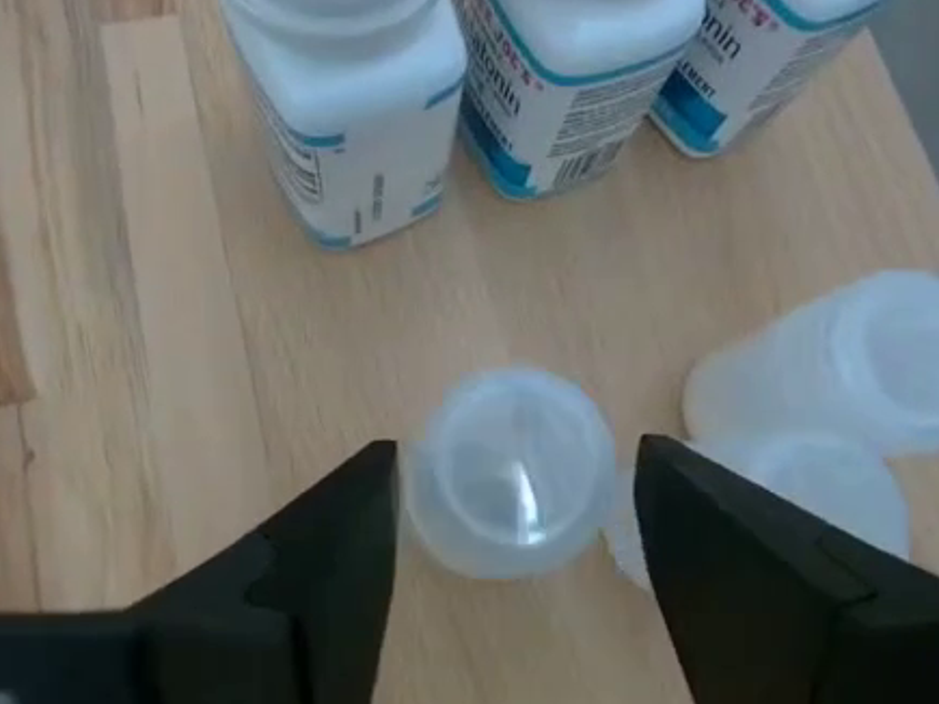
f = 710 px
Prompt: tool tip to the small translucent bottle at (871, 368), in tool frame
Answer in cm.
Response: 6.1 cm right, 1.1 cm up and 1.4 cm forward.

